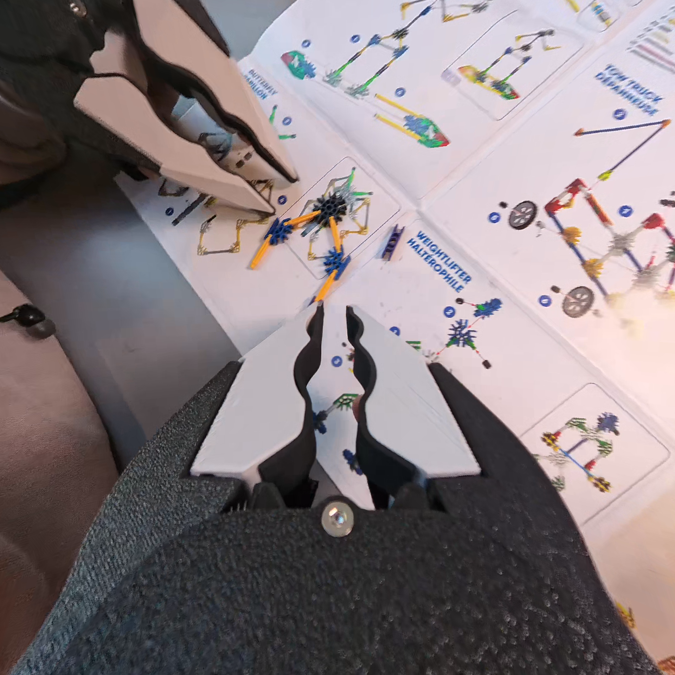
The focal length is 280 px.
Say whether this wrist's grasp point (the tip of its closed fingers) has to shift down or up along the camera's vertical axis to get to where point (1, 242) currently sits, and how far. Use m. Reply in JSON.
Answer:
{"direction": "up", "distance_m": 0.065}

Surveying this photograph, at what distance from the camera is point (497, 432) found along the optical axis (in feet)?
0.239

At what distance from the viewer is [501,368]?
0.155 meters

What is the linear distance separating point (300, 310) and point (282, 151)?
9.8 cm

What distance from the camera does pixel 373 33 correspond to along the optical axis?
200 millimetres

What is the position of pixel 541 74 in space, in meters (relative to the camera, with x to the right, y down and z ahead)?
(0.125, -0.161, 0.174)

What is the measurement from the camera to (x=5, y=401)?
0.158 meters

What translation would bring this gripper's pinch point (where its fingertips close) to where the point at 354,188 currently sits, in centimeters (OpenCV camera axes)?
(1.1, -8.3, 3.4)

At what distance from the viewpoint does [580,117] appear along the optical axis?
166 mm

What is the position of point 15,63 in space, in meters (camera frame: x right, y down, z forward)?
(-0.141, -0.120, 0.124)

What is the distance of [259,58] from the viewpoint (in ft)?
0.709

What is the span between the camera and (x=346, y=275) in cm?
17.9

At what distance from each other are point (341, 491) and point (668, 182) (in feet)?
0.805

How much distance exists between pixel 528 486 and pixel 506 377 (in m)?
0.107

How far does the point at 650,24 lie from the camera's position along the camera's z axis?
0.166 metres

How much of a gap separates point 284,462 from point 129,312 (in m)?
0.199

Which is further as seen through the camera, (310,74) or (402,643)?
(310,74)

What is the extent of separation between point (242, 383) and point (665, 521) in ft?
0.661

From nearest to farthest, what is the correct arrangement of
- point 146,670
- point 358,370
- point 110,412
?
point 146,670 → point 358,370 → point 110,412

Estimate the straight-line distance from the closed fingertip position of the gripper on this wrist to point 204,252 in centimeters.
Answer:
11.5

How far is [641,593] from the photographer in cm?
13.0

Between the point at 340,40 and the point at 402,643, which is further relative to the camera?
the point at 340,40

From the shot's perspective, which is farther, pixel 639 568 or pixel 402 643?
pixel 639 568

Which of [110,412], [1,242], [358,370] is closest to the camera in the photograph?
[358,370]

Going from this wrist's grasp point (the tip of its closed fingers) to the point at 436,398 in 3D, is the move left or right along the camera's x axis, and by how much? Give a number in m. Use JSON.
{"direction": "right", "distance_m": 0.029}

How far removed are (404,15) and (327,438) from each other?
0.950ft

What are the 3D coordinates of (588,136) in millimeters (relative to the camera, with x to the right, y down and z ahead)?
(145, -116, 164)
